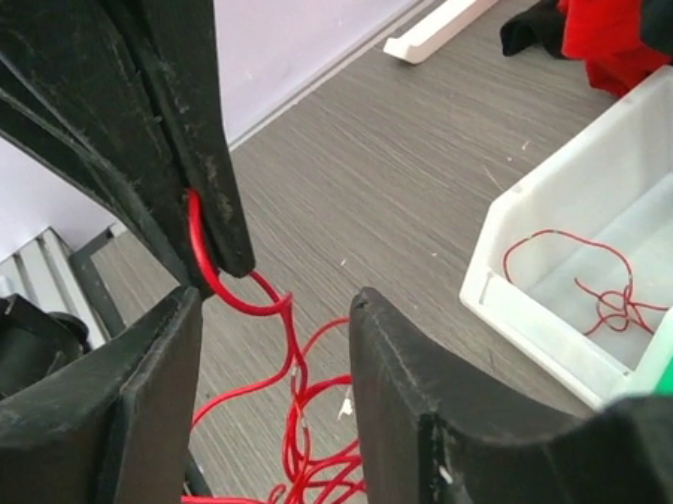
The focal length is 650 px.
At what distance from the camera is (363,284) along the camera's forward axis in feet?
1.558

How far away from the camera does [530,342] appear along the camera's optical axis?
0.361 meters

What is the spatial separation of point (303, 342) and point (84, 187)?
0.331m

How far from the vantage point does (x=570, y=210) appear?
0.400 metres

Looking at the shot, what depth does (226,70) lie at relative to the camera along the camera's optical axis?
707 millimetres

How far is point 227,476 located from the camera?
1.353ft

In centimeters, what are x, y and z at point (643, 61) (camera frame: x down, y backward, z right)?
(-11.3, -39.2, 18.2)

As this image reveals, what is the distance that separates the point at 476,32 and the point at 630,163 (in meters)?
0.272

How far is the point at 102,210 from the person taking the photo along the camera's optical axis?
2.300 ft

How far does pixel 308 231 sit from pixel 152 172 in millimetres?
415

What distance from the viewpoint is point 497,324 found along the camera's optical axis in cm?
37.9

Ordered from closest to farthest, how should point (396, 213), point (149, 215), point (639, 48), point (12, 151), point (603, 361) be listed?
point (149, 215) < point (603, 361) < point (639, 48) < point (396, 213) < point (12, 151)

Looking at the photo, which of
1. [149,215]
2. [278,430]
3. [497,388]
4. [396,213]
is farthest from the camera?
[396,213]

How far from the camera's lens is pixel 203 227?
0.133 meters

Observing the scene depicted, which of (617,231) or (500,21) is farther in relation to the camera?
(500,21)

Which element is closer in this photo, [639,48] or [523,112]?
[639,48]

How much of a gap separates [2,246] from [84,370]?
65.7cm

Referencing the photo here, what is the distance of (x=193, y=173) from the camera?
12.4 cm

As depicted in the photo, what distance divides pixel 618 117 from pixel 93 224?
1.785 ft

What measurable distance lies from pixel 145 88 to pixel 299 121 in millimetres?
536

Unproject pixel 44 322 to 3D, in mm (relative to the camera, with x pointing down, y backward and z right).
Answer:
(42, -370, -173)

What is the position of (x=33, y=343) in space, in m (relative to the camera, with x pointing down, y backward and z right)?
(0.053, -0.359, -0.174)

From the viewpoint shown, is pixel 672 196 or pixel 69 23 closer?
pixel 69 23
